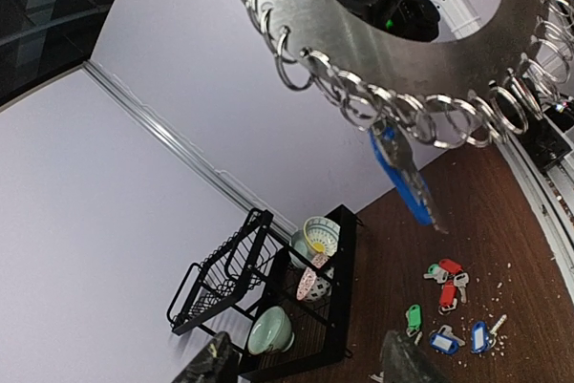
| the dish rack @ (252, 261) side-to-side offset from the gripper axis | 9.3 cm to the left |
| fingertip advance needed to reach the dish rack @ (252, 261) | 33.0 cm |
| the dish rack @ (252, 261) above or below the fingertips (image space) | above |
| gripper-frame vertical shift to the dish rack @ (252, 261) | 23.4 cm down |
